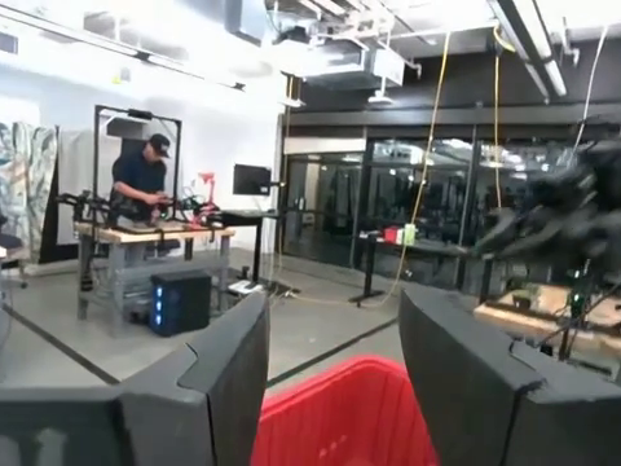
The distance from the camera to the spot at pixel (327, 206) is 19.0 ft.
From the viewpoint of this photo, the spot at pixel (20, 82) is 15.2 ft away.
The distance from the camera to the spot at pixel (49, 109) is 15.9 ft.
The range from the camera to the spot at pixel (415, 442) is 2.4 ft.
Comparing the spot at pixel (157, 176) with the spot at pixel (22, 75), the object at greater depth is the spot at pixel (22, 75).
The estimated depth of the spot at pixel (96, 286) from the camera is 11.9 ft.
